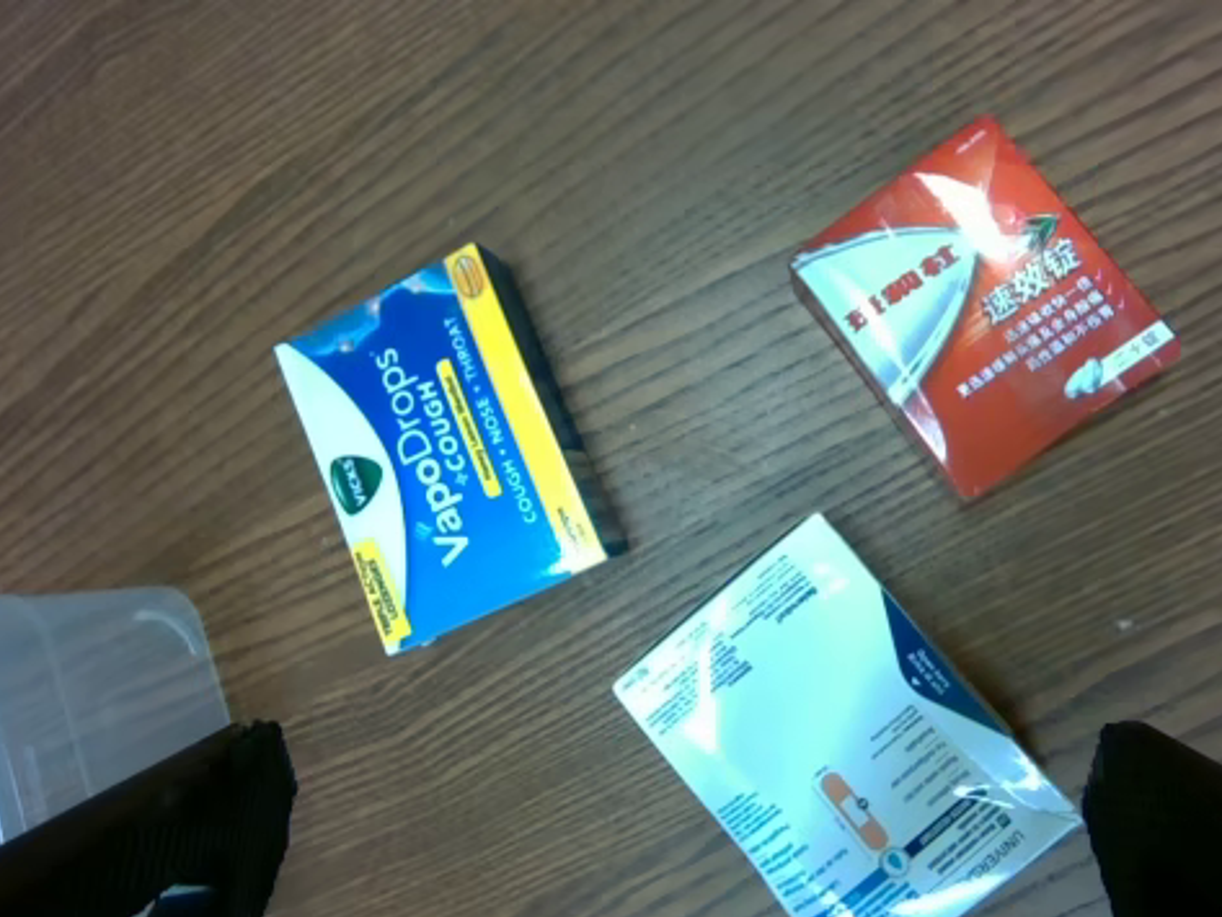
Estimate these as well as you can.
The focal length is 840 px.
Q: Does a 5.8 inches opening suffice to grasp the box at pixel [440, 430] across its width?
1: Yes
2: No
A: 1
